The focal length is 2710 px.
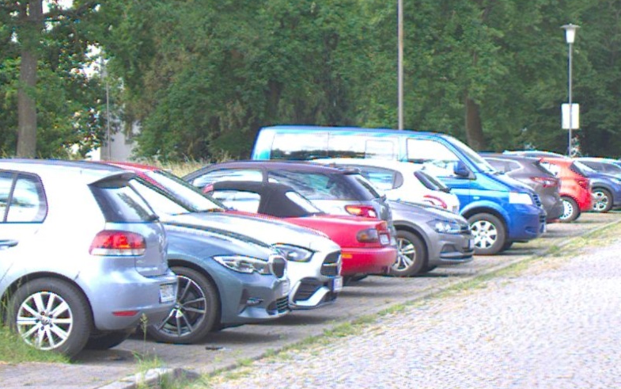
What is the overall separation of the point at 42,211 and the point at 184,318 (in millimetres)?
1371

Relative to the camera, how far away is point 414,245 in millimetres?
32596

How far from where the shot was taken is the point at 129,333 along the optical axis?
20.8m

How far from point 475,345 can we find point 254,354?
1913mm

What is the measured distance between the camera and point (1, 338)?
18.6m

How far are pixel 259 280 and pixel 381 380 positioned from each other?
3.38 meters

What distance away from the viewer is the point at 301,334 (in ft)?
77.6

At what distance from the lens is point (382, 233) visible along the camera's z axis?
29.5 meters

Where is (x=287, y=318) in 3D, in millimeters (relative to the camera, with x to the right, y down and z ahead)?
(-191, 1013, 22286)

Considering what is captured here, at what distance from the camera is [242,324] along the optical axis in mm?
22144

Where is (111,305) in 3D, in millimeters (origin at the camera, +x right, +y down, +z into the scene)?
(-1436, 793, 19554)

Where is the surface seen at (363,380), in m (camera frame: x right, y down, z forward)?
(0.37, 1.28, 18.86)

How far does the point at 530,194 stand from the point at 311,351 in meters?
21.0

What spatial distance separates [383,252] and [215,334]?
24.5ft

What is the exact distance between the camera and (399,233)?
29620 mm

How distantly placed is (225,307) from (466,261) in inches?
507

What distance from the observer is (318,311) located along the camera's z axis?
24.8 meters

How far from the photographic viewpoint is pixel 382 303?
28.8 meters
